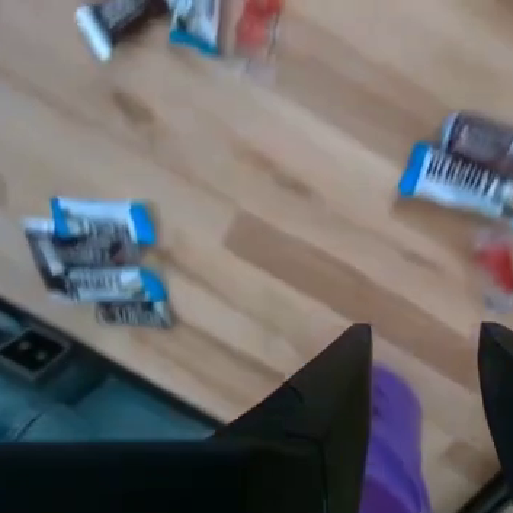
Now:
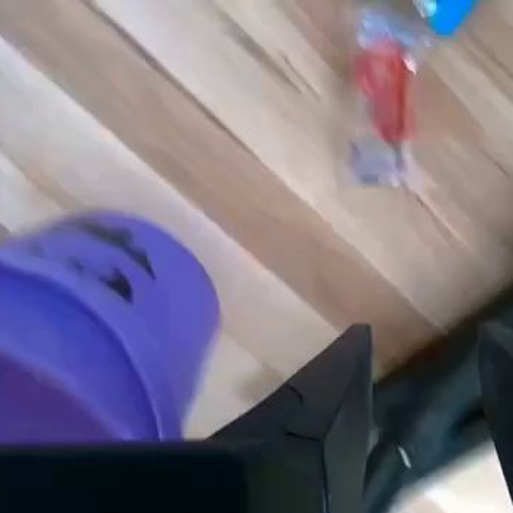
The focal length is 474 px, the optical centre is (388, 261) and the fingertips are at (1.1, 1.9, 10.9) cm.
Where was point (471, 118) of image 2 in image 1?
out of view
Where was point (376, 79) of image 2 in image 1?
[491, 262]
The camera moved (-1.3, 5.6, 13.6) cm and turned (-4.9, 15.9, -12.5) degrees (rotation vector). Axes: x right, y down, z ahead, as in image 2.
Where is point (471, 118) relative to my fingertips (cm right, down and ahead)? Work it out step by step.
In image 1: out of view, so can't triangulate
Depth ≈ 21.6 cm
Right of the camera = (x − centre x) × depth ÷ focal length = (471 − 388) × 21.6 ÷ 474 = 3.8 cm
Down from the camera = (y − centre y) × depth ÷ focal length = (118 − 261) × 21.6 ÷ 474 = -6.5 cm
From the fingertips = (right, down, depth) − fingertips = (3.8, -6.5, 21.6) − (1.1, 1.9, 10.9) = (2.7, -8.4, 10.7) cm
Between the fingers? no
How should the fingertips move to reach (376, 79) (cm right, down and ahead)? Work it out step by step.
In image 1: (491, 262)
Lens distortion: small
Without the rotation = (491, 262) rotated by (4.9, -15.9, 12.5) degrees = (361, 230)
Disparity in y = 230 − 79 = 151 px
Pixels from centre = 230 − 261 = -31 px
Depth = (focal length × move down − pixels from centre × move ahead) ÷ disparity = (474 × 5.6 − (-31) × 13.6) ÷ 151 = (2654.4 − (-421.6)) ÷ 151 = 3076 ÷ 151 = 20.4 cm
Right of the camera = (x − centre x) × depth ÷ focal length = (376 − 388) × 20.4 ÷ 474 = -0.5 cm
Down from the camera = (y − centre y) × depth ÷ focal length = (79 − 261) × 20.4 ÷ 474 = -7.8 cm
From the fingertips = (right, down, depth) − fingertips = (-0.5, -7.8, 20.4) − (1.1, 1.9, 10.9) = (-1.6, -9.7, 9.5) cm
Between the fingers? no
